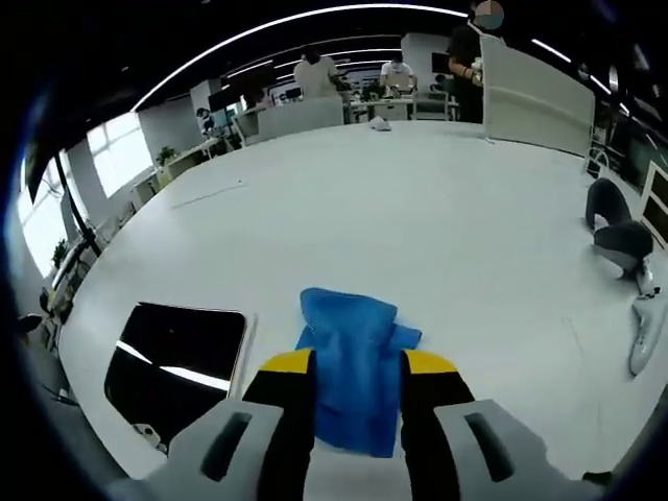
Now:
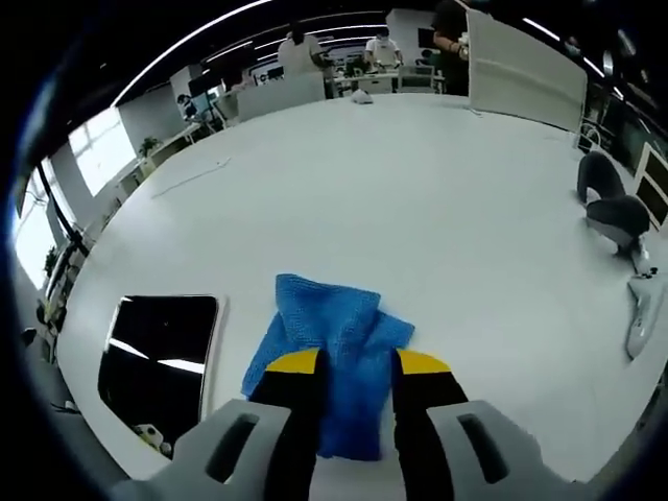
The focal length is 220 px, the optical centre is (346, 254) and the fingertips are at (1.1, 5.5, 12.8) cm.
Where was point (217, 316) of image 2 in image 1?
[246, 333]
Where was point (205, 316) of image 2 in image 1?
[232, 332]
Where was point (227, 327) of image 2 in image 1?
[254, 342]
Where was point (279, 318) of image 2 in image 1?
[307, 332]
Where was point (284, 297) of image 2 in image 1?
[310, 310]
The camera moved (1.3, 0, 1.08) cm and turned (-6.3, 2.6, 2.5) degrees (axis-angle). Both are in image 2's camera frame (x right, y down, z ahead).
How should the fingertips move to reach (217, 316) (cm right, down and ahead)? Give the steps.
Same point in image 1: (246, 333)
Lens distortion: too large to triangulate
Depth by eye ≈ 14.9 cm
Right of the camera ≈ -10.3 cm
Down from the camera ≈ 5.0 cm
From the fingertips = (right, down, depth) − fingertips = (-10.3, 5.0, 14.9) − (1.1, 5.5, 12.8) = (-11.4, -0.5, 2.1) cm
Is that point where the fingertips would close? no
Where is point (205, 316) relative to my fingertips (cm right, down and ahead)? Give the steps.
Same point in image 1: (232, 332)
Lens distortion: too large to triangulate
Depth by eye ≈ 14.5 cm
Right of the camera ≈ -11.4 cm
Down from the camera ≈ 5.0 cm
From the fingertips = (right, down, depth) − fingertips = (-11.4, 5.0, 14.5) − (1.1, 5.5, 12.8) = (-12.5, -0.5, 1.7) cm
Is that point where the fingertips would close? no
